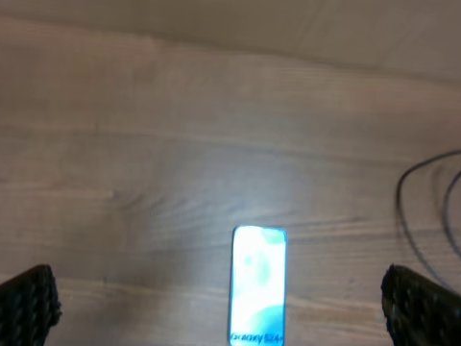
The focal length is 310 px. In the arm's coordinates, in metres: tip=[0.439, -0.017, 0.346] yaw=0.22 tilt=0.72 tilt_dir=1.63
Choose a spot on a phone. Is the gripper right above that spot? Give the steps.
Phone: pixel (256, 308)
Spot straight below the gripper: (174, 261)
Error right in the image ~ 0.112 m
Error up in the image ~ -0.061 m
Image right, in the arm's axes = (cos(yaw), sin(yaw)) = (cos(0.22), sin(0.22)) = (0.976, 0.218)
Image up, in the arm's axes = (-sin(yaw), cos(yaw)) = (-0.218, 0.976)
Move = error right * image right + error up * image up = 0.112 * (0.976, 0.218) + (-0.061) * (-0.218, 0.976) = (0.123, -0.035) m
Target = tip + move = (0.439, -0.017) + (0.123, -0.035) = (0.562, -0.052) m
Length of the move = sqrt(0.123**2 + (-0.035)**2) = 0.128 m
Lined up (within 0.02 m)? 0.128 >= 0.02, so no
